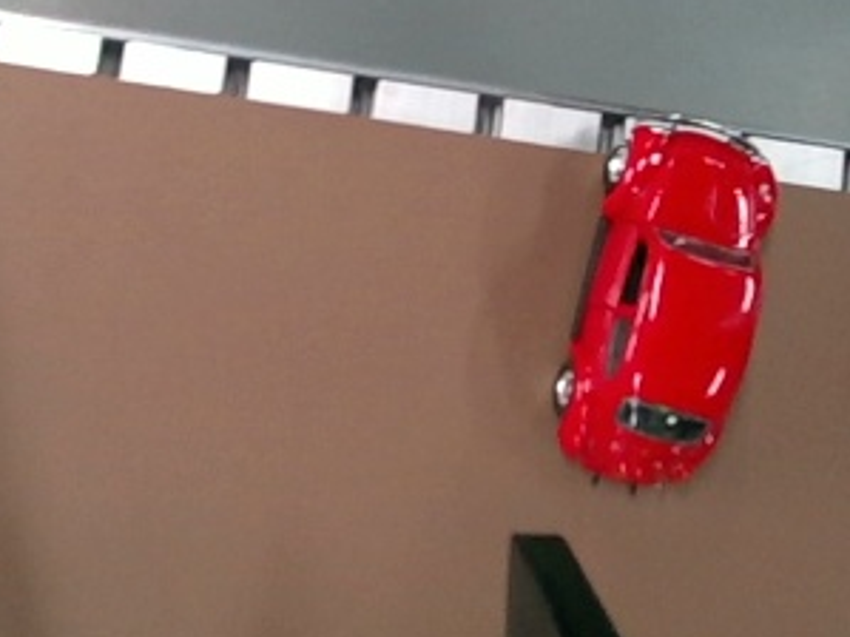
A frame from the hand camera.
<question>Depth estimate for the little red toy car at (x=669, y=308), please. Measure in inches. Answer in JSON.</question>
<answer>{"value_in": 12.0}</answer>
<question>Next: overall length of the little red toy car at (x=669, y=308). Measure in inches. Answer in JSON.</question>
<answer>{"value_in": 4.3}</answer>
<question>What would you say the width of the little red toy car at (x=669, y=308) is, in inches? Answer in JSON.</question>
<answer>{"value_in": 1.9}</answer>
